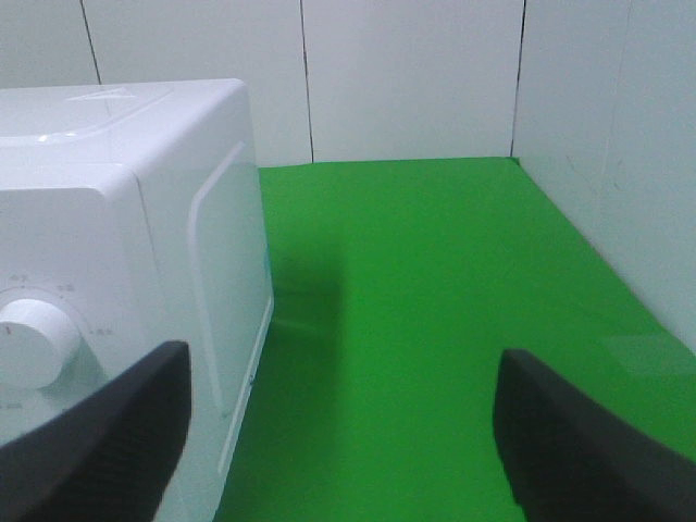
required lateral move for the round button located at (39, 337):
left
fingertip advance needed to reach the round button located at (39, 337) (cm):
10
